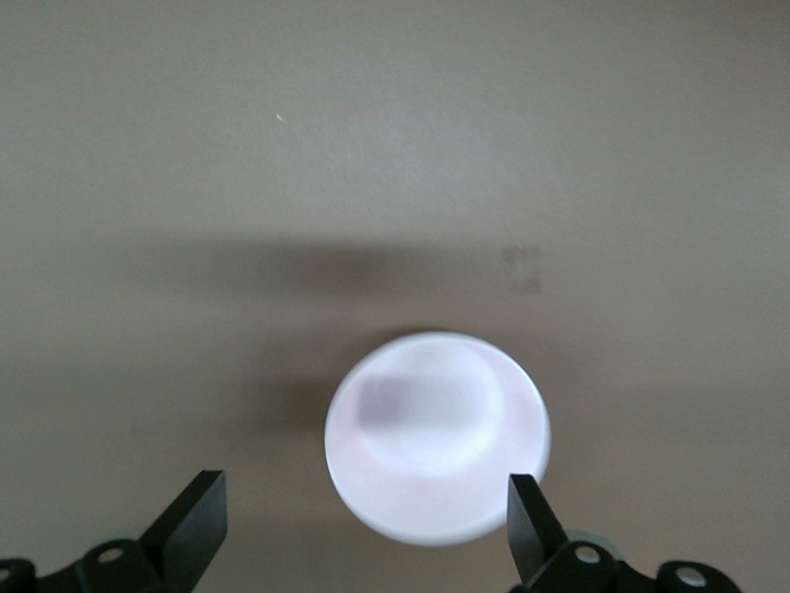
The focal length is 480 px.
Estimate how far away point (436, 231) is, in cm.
28.0
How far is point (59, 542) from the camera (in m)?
0.30
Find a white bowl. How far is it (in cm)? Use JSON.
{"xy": [437, 416], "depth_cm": 30.1}
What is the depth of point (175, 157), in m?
0.27
